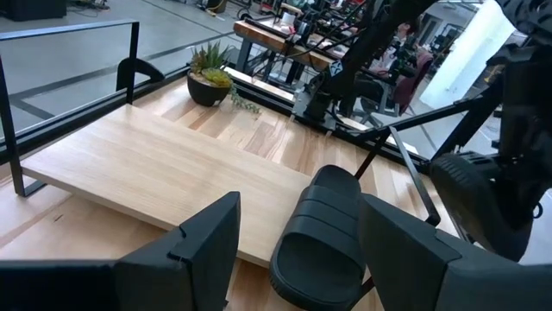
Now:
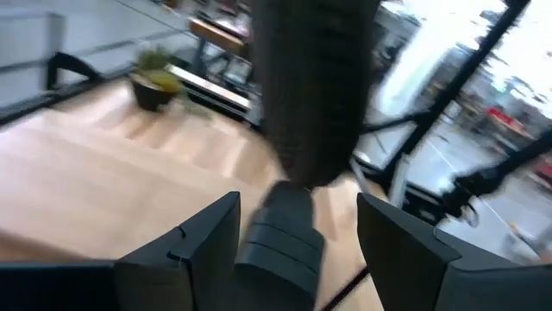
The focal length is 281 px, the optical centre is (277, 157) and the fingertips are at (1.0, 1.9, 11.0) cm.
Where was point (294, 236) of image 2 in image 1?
[340, 211]
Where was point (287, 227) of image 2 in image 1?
[334, 204]
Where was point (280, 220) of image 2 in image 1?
[328, 197]
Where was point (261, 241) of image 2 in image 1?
[310, 214]
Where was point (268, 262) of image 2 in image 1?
[316, 231]
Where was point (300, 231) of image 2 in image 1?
[345, 208]
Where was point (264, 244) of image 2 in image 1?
[313, 216]
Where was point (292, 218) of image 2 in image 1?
[339, 196]
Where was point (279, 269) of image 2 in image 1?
[326, 238]
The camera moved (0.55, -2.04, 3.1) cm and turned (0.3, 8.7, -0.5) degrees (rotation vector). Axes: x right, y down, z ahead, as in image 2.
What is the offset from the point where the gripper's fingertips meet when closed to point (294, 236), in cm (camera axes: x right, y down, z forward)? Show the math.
Match in image 1: (340, 211)
Lens distortion: small
Corrected for the turn = (340, 211) rotated by (-0.3, -8.7, 0.5) degrees = (296, 212)
Shift in y = 212 − 236 = -24 px
Pixels from centre = 212 − 157 = 55 px
Depth = (focal length × move down − pixels from centre × move ahead) ÷ shift = (281 × (-2.04) − 55 × 3.1) ÷ (-24) = (-573.24 − 170.5) ÷ (-24) = -743.74 ÷ (-24) = 31.0 cm
Right of the camera = (x − centre x) × depth ÷ focal length = (294 − 277) × 31.0 ÷ 281 = 1.9 cm
Down from the camera = (y − centre y) × depth ÷ focal length = (236 − 157) × 31.0 ÷ 281 = 8.7 cm
Offset = (right, down, depth) − fingertips = (1.9, 8.7, 31.0) − (1.0, 1.9, 11.0) = (0.9, 6.8, 20.0) cm
Would closing now pinch that exact spot? no
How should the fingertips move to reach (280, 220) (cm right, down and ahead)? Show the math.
Match in image 1: (328, 197)
Lens distortion: small
Corrected for the turn = (328, 197) rotated by (-0.3, -8.7, 0.5) degrees = (284, 198)
Shift in y = 198 − 220 = -22 px
Pixels from centre = 198 − 157 = 41 px
Depth = (focal length × move down − pixels from centre × move ahead) ÷ shift = (281 × (-2.04) − 41 × 3.1) ÷ (-22) = (-573.24 − 127.1) ÷ (-22) = -700.34 ÷ (-22) = 31.8 cm
Right of the camera = (x − centre x) × depth ÷ focal length = (280 − 277) × 31.8 ÷ 281 = 0.3 cm
Down from the camera = (y − centre y) × depth ÷ focal length = (220 − 157) × 31.8 ÷ 281 = 7.1 cm
Offset = (right, down, depth) − fingertips = (0.3, 7.1, 31.8) − (1.0, 1.9, 11.0) = (-0.7, 5.2, 20.8) cm
Would closing now pinch that exact spot? no
